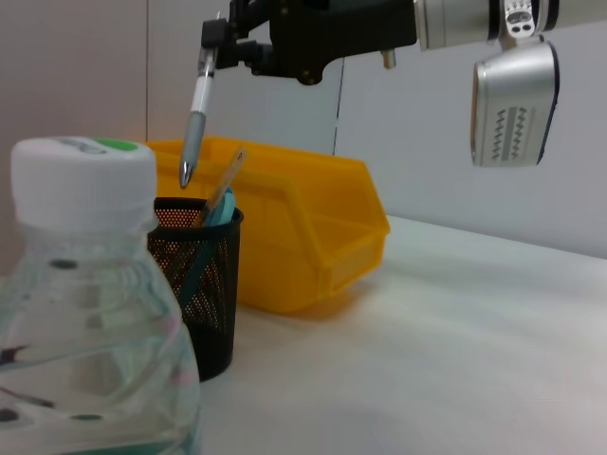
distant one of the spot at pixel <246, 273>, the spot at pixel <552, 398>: the spot at pixel <246, 273>
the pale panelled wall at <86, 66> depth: 18.6 inches
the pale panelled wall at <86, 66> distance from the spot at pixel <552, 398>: 16.9 inches
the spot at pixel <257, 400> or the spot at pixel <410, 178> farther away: the spot at pixel <410, 178>
